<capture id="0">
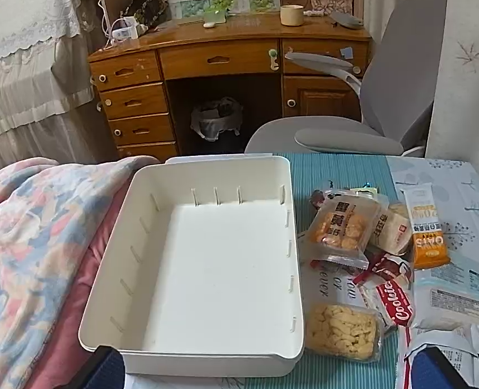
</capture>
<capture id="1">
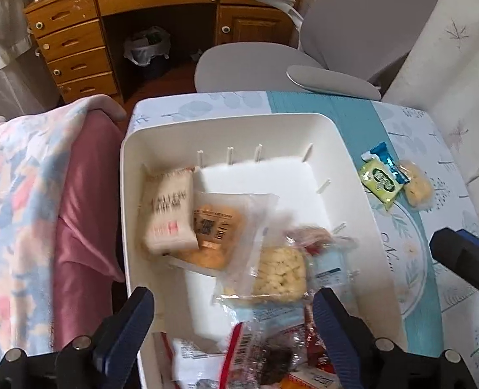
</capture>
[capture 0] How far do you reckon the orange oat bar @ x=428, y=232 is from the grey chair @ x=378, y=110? 0.619 metres
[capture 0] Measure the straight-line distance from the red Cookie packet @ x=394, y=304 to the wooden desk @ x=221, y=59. 1.192 metres
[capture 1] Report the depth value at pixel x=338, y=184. 0.301 metres
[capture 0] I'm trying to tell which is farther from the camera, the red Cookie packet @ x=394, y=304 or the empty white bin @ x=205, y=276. the empty white bin
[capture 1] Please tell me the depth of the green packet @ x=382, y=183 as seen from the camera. 0.352 metres
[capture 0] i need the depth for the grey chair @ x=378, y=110 0.929 metres
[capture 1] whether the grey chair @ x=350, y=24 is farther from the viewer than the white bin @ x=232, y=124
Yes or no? yes
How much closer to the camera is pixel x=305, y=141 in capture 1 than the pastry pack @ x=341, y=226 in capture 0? 0.106 metres
